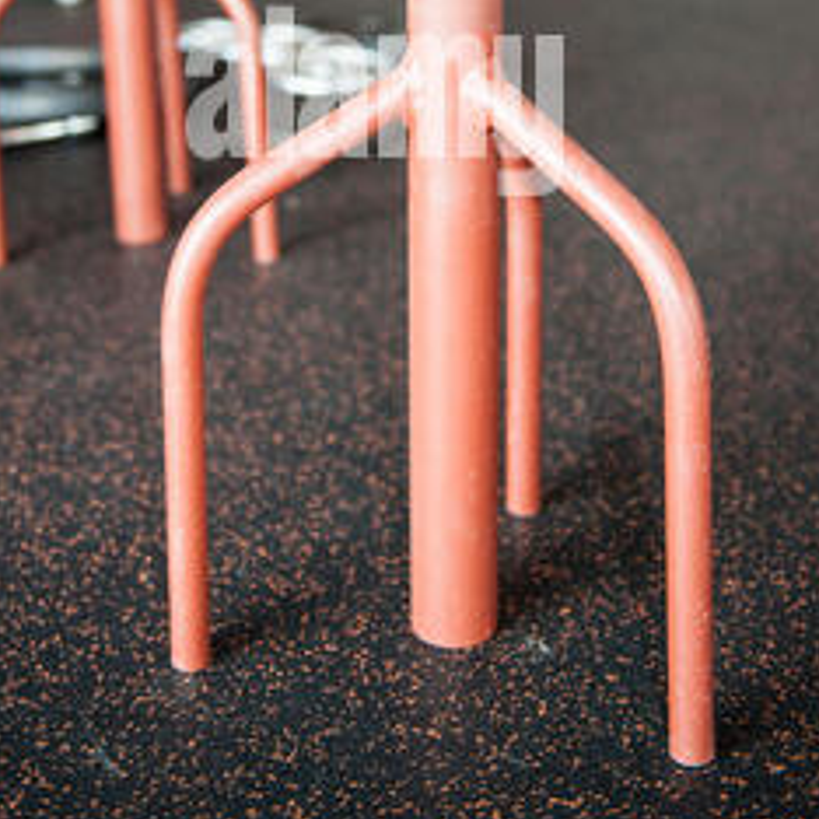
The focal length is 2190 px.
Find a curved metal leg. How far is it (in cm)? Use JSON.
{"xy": [680, 397], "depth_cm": 87.7}
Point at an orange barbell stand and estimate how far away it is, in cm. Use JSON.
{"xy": [456, 211], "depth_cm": 92.3}
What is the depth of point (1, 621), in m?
0.996
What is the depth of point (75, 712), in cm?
94.3
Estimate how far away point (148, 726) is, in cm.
93.5
